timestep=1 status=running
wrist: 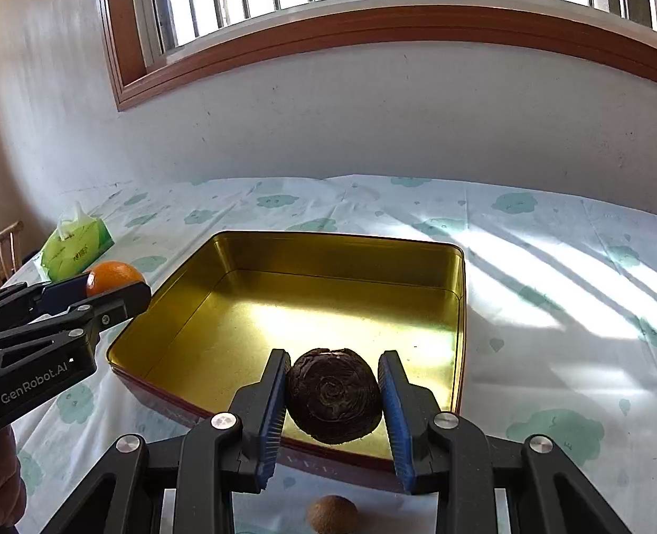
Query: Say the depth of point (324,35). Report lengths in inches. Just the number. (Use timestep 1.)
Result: 19.0
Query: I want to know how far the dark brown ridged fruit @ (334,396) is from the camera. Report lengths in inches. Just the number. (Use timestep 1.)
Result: 3.9
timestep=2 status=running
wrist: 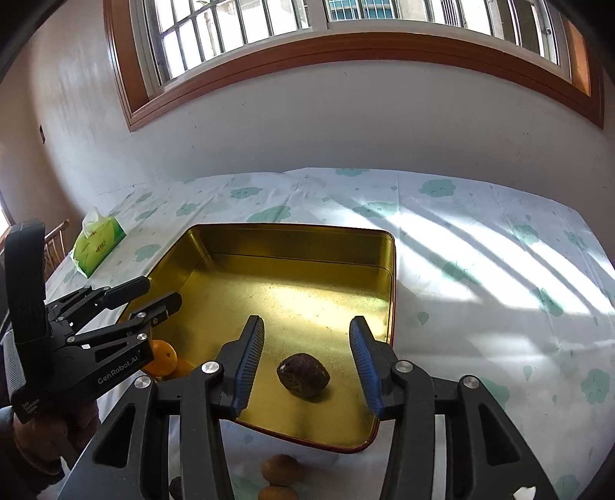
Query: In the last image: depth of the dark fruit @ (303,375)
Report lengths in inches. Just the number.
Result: 5.6
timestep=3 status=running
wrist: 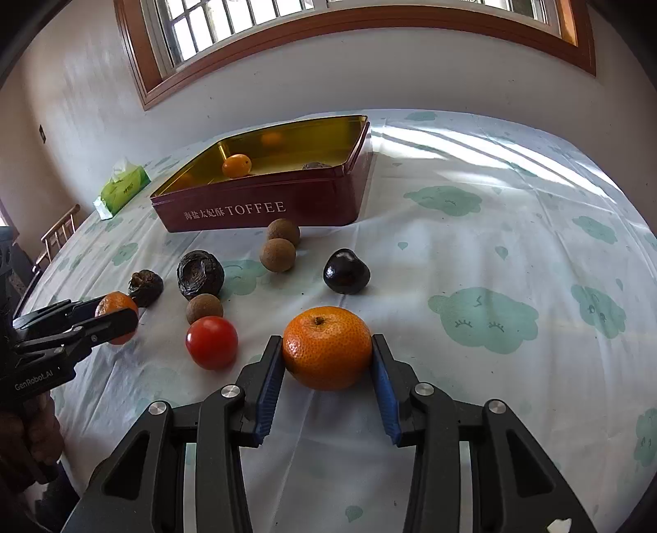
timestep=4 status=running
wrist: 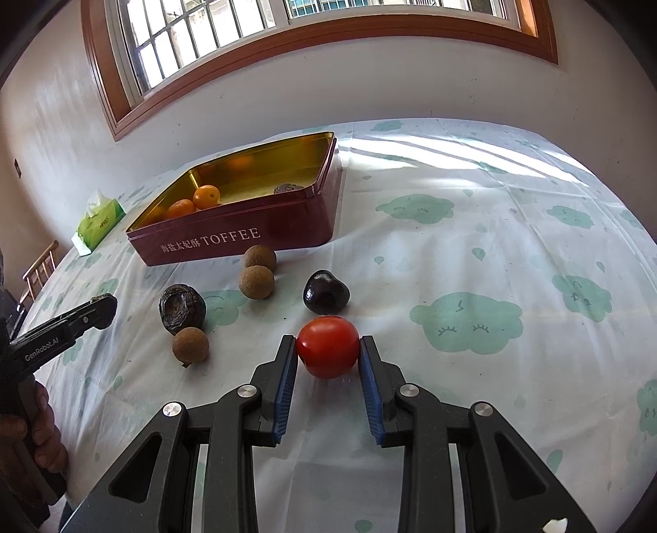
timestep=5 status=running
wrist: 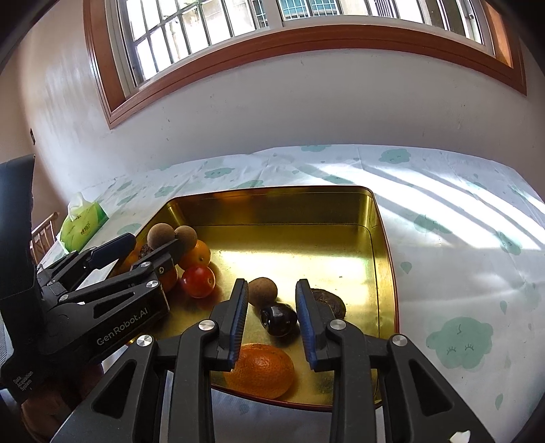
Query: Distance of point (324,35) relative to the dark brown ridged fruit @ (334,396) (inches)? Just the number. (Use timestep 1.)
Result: 23.5
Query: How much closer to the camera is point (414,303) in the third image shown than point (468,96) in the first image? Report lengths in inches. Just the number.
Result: 12.6
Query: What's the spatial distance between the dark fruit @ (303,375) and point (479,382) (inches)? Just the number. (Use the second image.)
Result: 4.3
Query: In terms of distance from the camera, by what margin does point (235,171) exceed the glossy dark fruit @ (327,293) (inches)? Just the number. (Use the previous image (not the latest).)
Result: 7.7
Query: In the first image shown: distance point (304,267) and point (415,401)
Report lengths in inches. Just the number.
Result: 9.1
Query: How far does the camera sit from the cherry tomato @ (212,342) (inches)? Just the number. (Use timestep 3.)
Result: 4.8
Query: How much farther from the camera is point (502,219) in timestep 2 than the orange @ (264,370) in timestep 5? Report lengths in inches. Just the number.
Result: 6.6
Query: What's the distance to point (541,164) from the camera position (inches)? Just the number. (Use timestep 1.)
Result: 18.5
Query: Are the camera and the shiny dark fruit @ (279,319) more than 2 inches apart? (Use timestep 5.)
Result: yes
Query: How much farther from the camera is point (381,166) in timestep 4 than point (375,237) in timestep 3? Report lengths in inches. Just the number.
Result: 4.3
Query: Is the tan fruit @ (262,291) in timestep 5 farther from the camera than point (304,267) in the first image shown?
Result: no
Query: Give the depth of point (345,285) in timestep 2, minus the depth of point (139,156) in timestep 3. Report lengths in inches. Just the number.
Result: -25.2
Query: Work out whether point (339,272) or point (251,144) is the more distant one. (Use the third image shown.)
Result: point (251,144)
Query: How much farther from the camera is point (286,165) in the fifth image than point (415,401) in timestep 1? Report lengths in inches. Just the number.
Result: 10.7
